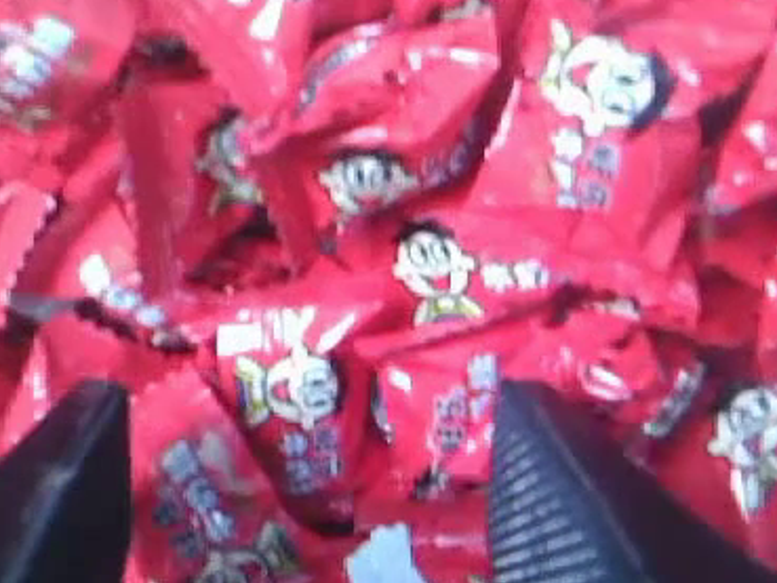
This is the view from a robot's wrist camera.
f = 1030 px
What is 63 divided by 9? 7
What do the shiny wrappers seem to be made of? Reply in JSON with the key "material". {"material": "thin plastic film"}
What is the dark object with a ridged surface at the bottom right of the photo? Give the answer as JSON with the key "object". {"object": "gripper finger"}
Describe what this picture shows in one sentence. A dark two-fingered gripper is held over a pile of shiny red wrapped packets printed with a cartoon child.
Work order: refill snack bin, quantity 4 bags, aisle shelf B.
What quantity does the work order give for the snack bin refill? 4 bags
